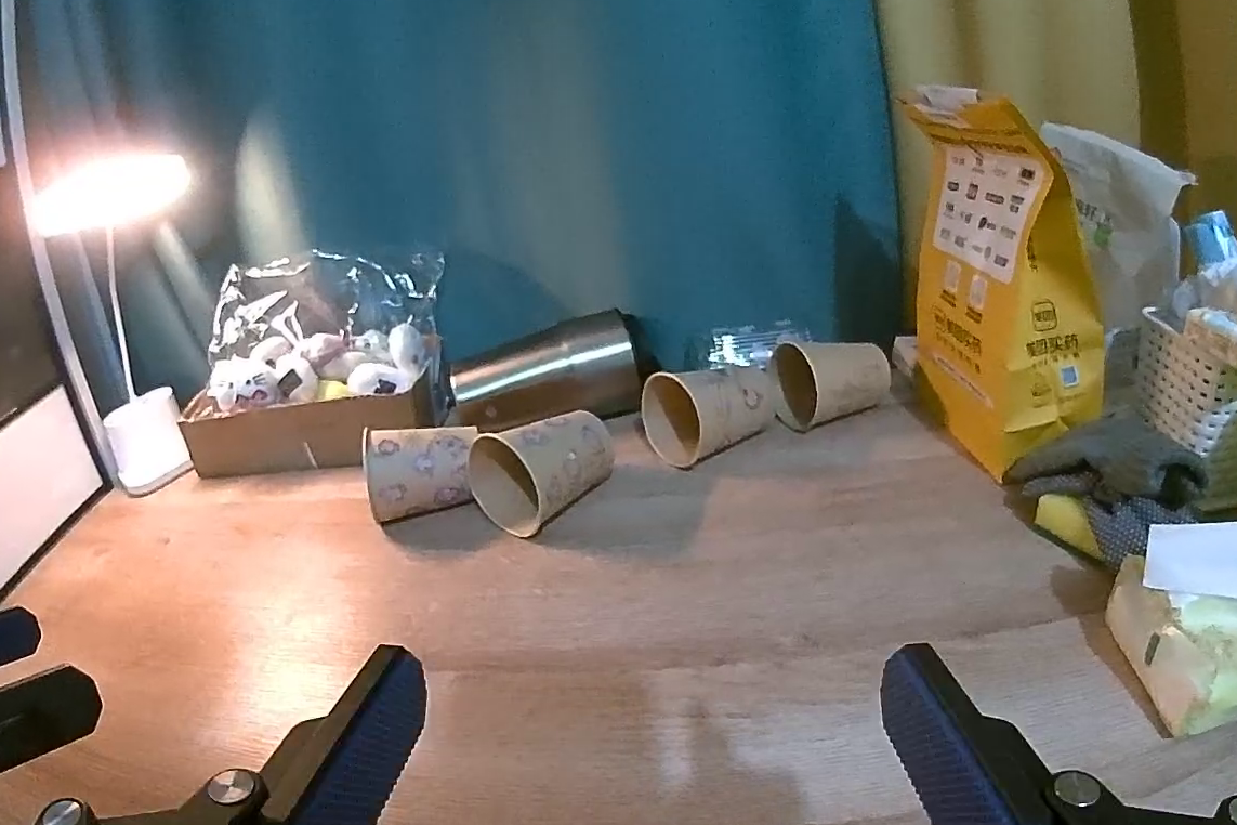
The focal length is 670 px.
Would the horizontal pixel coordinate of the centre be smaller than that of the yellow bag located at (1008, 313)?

yes

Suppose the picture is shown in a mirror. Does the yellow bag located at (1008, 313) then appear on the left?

yes

